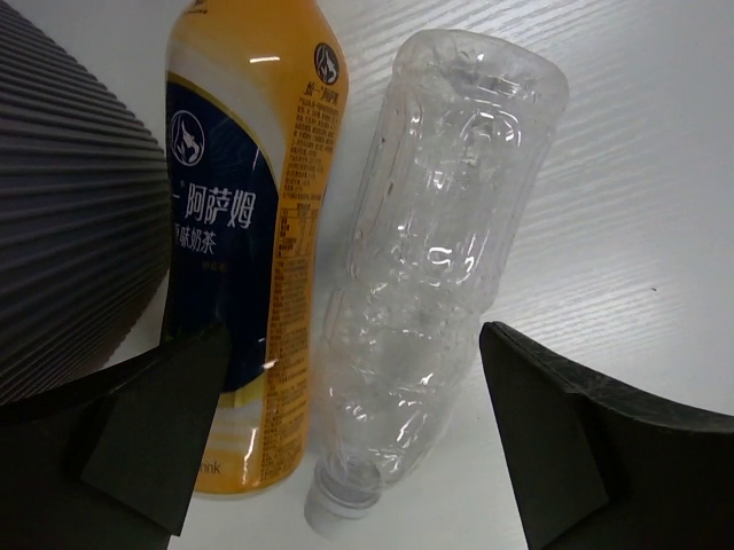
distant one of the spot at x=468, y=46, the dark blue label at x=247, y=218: spot at x=468, y=46
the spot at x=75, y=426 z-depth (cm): 7.4
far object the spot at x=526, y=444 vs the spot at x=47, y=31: spot at x=47, y=31
